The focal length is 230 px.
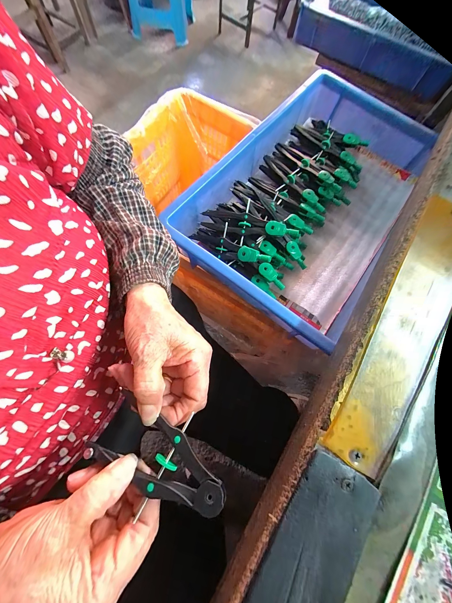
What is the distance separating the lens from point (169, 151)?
53.1 cm

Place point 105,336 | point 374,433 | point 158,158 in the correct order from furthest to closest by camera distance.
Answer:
point 158,158
point 105,336
point 374,433

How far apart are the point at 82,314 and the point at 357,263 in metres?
0.391

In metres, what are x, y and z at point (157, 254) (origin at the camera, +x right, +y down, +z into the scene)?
(-0.071, -0.048, 0.233)

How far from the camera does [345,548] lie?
143mm

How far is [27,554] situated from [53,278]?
6.33 inches

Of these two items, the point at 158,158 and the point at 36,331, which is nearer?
the point at 36,331

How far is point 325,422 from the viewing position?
0.590 ft

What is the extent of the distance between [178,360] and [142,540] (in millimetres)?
113

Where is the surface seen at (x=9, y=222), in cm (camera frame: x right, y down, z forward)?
(-13.5, -4.9, 14.0)

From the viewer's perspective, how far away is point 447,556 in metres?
0.153

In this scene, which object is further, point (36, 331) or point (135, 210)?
point (135, 210)

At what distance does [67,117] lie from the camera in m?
0.192

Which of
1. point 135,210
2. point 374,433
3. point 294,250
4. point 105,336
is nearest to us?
point 374,433

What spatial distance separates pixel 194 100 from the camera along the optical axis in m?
0.490

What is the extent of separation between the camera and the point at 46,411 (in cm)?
18.4

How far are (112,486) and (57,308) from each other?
0.128 metres

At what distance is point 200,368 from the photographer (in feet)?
0.622

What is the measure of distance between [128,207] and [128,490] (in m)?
0.270

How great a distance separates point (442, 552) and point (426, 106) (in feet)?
2.908

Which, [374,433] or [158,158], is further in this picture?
[158,158]

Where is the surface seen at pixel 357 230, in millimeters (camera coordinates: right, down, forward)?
(230, -123, 392)

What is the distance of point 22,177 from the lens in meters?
0.138
